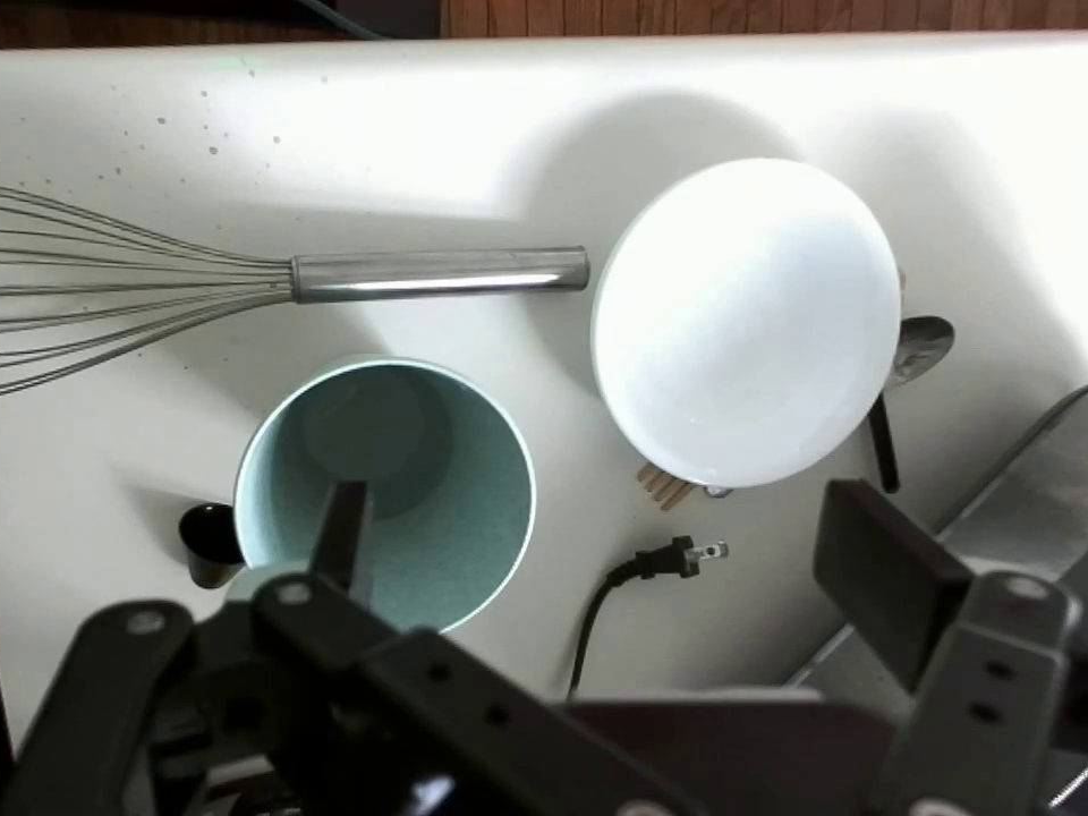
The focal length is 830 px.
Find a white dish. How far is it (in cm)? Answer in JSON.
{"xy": [749, 323], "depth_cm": 36.6}
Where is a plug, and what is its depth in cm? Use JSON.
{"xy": [676, 557], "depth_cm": 39.7}
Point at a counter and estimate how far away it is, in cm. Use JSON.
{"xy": [438, 147], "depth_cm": 34.5}
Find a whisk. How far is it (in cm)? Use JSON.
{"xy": [319, 280], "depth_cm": 32.2}
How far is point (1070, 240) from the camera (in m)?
0.401
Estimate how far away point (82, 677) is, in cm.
9.7
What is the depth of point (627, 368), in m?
0.350
